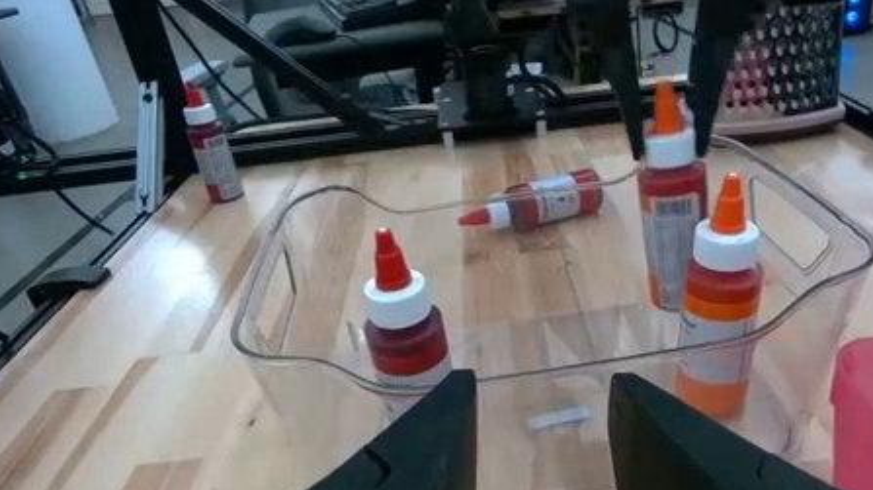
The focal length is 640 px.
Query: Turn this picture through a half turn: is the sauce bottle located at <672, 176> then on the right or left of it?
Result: left
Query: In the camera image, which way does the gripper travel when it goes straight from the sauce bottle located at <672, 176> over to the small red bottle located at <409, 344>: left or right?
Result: left
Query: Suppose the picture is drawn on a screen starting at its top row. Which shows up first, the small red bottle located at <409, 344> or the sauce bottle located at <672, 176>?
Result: the sauce bottle
